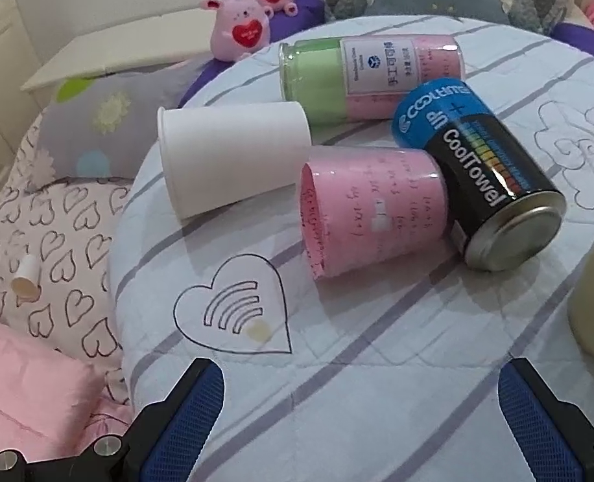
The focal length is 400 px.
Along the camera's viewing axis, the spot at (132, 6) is 1.27 m out.
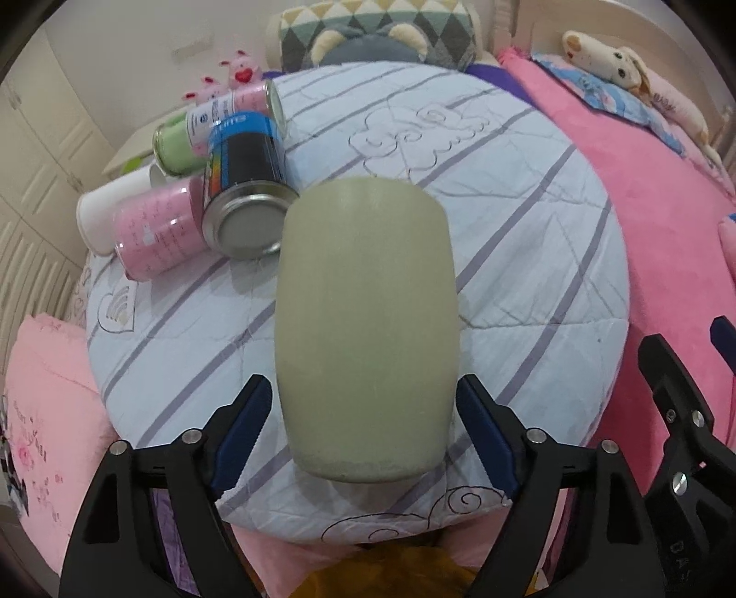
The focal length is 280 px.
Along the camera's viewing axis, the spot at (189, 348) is 0.15 m out.
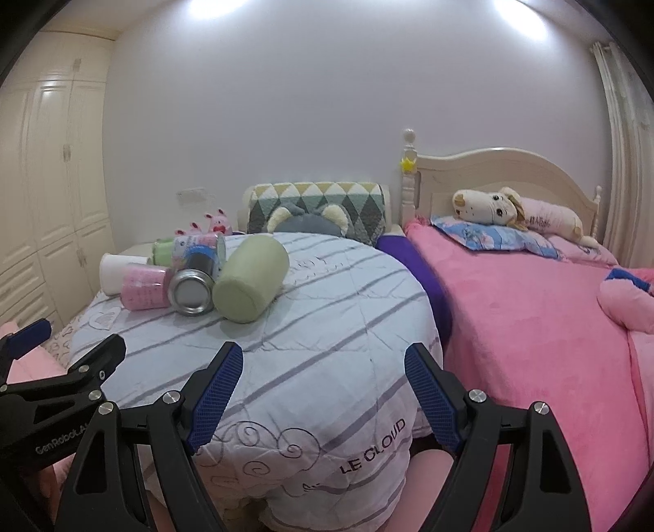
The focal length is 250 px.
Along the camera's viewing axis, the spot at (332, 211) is 1.06 m out.
